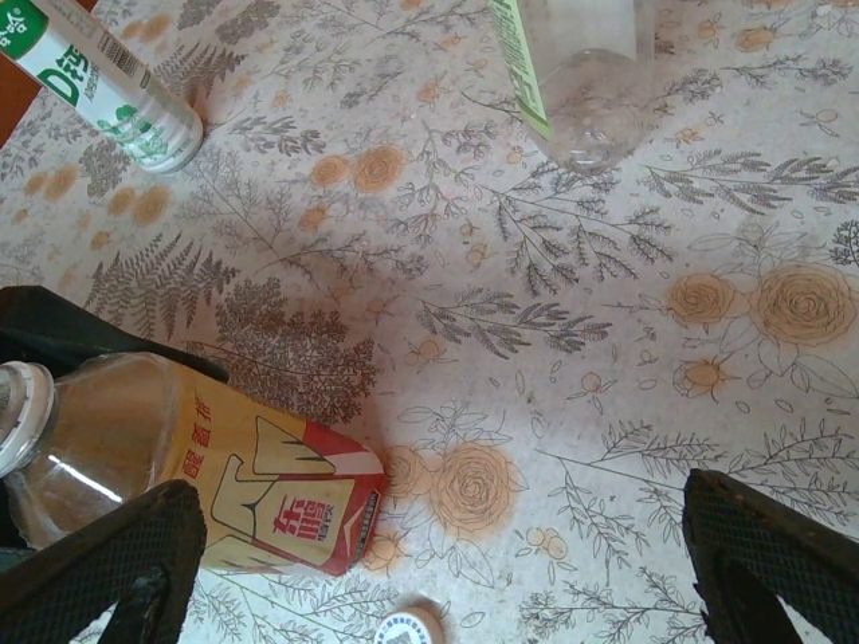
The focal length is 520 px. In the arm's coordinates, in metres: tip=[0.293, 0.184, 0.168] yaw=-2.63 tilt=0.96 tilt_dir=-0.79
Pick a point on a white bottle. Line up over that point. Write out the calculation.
White bottle: at (51, 39)
Going straight down, the gripper lands at: (569, 543)
Offset right in the picture ~ -0.273 m
Offset up in the picture ~ 0.301 m
Picture right, in the arm's axes = (cos(yaw), sin(yaw)) = (cos(-2.63), sin(-2.63)) = (-0.872, -0.490)
Picture up, in the arm's axes = (-sin(yaw), cos(yaw)) = (0.490, -0.872)
Move = offset right * picture right + offset up * picture up = -0.273 * (-0.872, -0.490) + 0.301 * (0.490, -0.872) = (0.386, -0.129) m
Target = tip + move = (0.293, 0.184) + (0.386, -0.129) = (0.679, 0.055) m
Length of the move = sqrt(0.386**2 + (-0.129)**2) = 0.407 m
Already lined up (within 0.02 m)? 0.407 >= 0.02, so no
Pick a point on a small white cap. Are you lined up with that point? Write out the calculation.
Small white cap: at (412, 624)
Going straight down, the gripper lands at: (569, 543)
Offset right in the picture ~ -0.070 m
Offset up in the picture ~ -0.032 m
Picture right, in the arm's axes = (cos(yaw), sin(yaw)) = (cos(-2.63), sin(-2.63)) = (-0.872, -0.490)
Picture up, in the arm's axes = (-sin(yaw), cos(yaw)) = (0.490, -0.872)
Move = offset right * picture right + offset up * picture up = -0.070 * (-0.872, -0.490) + (-0.032) * (0.490, -0.872) = (0.045, 0.062) m
Target = tip + move = (0.293, 0.184) + (0.045, 0.062) = (0.338, 0.246) m
Length of the move = sqrt(0.045**2 + 0.062**2) = 0.077 m
Lined up (within 0.02 m)? 0.077 >= 0.02, so no
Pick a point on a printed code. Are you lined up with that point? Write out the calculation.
Printed code: at (117, 54)
Going straight down, the gripper lands at: (569, 543)
Offset right in the picture ~ -0.265 m
Offset up in the picture ~ 0.325 m
Picture right, in the arm's axes = (cos(yaw), sin(yaw)) = (cos(-2.63), sin(-2.63)) = (-0.872, -0.490)
Picture up, in the arm's axes = (-sin(yaw), cos(yaw)) = (0.490, -0.872)
Move = offset right * picture right + offset up * picture up = -0.265 * (-0.872, -0.490) + 0.325 * (0.490, -0.872) = (0.390, -0.154) m
Target = tip + move = (0.293, 0.184) + (0.390, -0.154) = (0.683, 0.030) m
Length of the move = sqrt(0.390**2 + (-0.154)**2) = 0.419 m
Lined up (within 0.02 m)? 0.419 >= 0.02, so no
